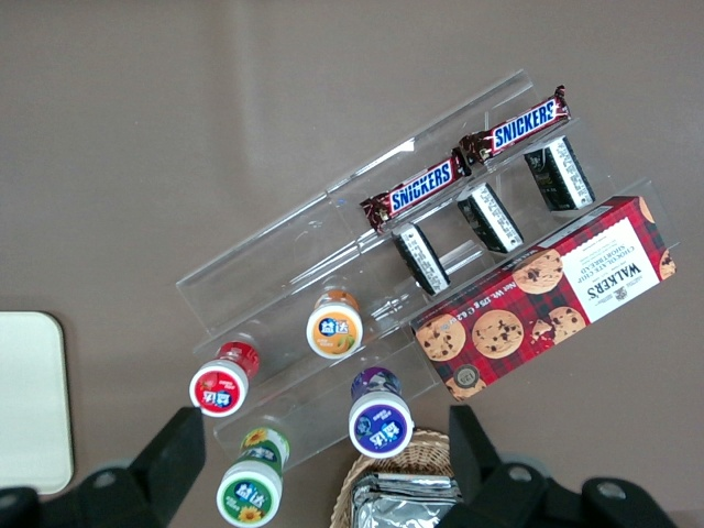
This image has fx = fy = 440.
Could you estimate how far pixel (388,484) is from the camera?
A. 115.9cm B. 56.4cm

B

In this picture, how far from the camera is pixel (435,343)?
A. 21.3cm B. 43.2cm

B

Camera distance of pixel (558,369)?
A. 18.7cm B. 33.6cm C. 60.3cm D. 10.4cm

C

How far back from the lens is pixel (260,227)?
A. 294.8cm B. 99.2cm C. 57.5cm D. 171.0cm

C

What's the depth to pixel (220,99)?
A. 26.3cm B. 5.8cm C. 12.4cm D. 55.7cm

D

